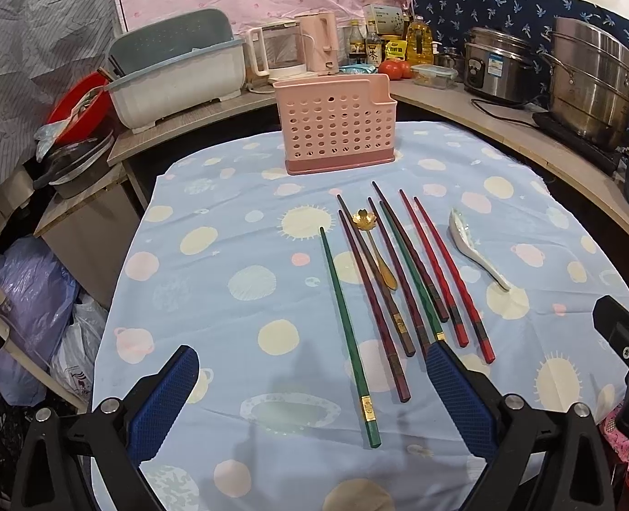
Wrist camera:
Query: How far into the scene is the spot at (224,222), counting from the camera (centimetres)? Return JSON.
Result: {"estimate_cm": 35.8}
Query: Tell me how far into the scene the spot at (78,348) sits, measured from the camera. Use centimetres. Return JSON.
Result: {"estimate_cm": 64.0}
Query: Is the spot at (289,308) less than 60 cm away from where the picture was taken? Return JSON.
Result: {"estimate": true}
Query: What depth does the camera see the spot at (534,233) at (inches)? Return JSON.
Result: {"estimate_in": 11.6}
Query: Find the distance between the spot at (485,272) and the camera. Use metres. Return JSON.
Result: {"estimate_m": 0.258}
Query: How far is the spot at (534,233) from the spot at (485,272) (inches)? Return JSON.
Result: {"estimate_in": 5.3}
